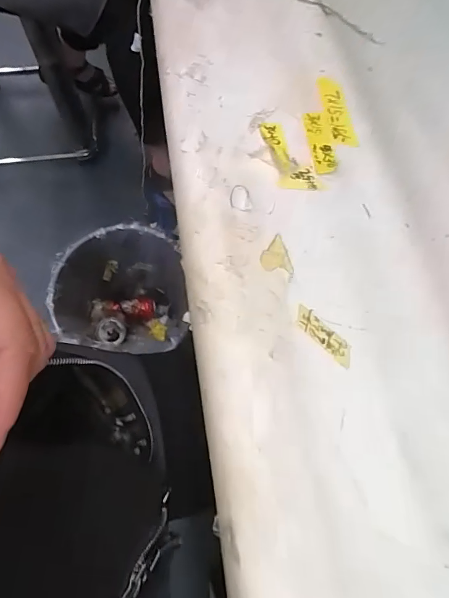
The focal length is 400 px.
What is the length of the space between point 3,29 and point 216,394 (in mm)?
1199

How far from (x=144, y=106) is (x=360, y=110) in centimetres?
52.1

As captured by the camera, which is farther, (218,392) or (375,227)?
(375,227)

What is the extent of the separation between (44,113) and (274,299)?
139.0 centimetres

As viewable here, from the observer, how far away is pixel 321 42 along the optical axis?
28.1 centimetres

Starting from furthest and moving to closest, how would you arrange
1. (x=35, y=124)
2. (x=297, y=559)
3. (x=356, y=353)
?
(x=35, y=124)
(x=356, y=353)
(x=297, y=559)

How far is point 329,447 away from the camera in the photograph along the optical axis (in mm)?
198

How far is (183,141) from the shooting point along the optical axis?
24.5 cm

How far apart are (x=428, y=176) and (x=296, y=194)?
92mm

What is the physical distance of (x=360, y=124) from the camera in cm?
26.1

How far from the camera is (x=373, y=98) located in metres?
0.282

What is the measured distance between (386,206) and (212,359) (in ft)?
0.459

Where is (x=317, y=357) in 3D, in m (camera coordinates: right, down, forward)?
(0.044, 0.027, 0.212)

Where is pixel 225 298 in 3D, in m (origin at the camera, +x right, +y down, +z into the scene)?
(-0.001, -0.002, 0.214)

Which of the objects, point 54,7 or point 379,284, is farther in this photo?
point 54,7

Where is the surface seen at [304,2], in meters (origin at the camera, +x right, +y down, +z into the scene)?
(0.062, -0.231, 0.293)

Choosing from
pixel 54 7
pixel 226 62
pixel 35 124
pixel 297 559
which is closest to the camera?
pixel 297 559

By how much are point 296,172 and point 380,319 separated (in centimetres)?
9.8

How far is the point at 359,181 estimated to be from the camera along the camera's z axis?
0.247 meters

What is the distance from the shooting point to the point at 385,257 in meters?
0.235

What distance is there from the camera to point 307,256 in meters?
0.231

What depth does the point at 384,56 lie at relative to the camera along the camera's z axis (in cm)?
29.8

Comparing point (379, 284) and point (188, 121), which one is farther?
point (188, 121)
